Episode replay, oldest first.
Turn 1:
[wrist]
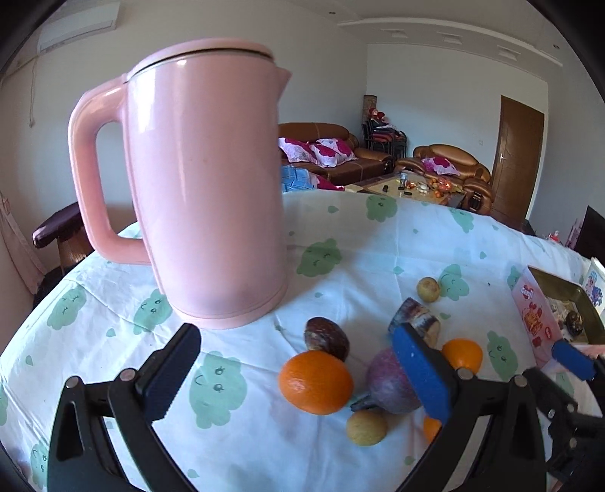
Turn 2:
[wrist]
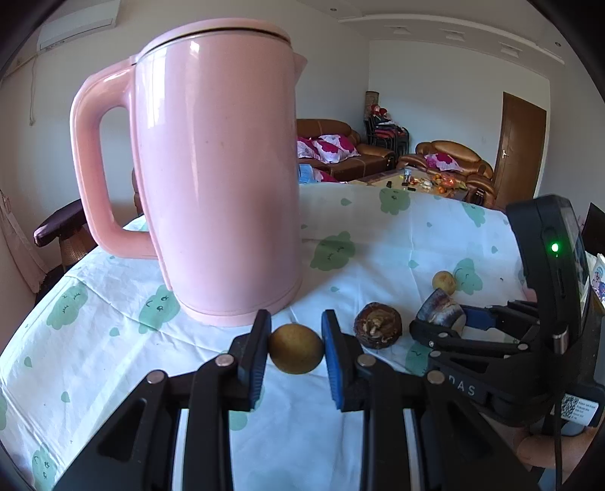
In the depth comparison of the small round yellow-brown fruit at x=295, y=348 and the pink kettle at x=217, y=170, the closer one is the small round yellow-brown fruit.
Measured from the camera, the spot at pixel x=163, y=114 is 3.9 in away.
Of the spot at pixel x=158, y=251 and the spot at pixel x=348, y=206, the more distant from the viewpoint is the spot at pixel x=348, y=206.
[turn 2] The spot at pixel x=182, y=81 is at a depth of 3.5 in.
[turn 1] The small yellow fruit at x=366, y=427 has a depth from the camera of 4.3 in.
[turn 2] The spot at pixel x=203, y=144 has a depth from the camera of 4.5 in.
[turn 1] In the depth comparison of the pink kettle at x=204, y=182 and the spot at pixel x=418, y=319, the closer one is the pink kettle at x=204, y=182.
